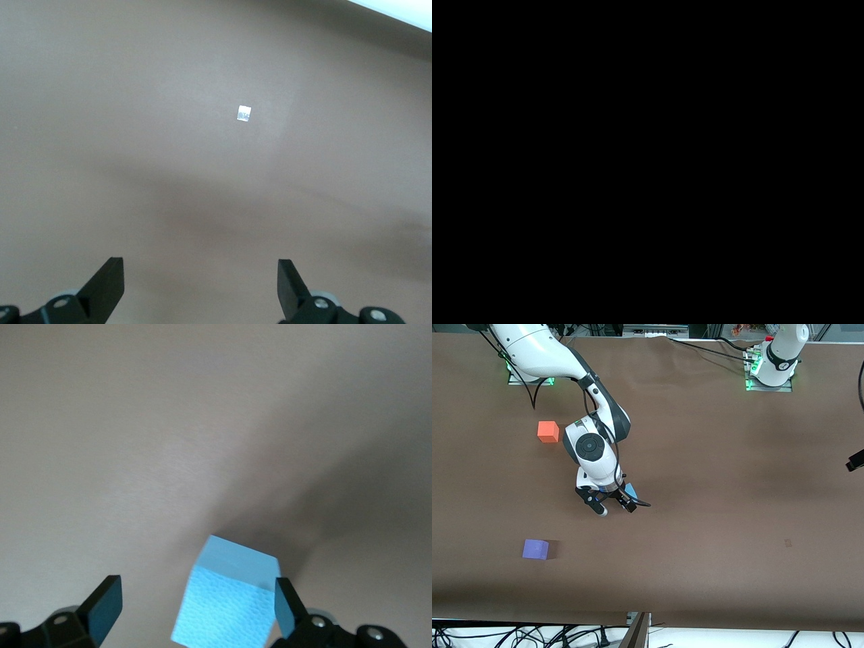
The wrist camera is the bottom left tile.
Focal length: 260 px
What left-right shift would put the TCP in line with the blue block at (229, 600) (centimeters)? 1.8 centimeters right
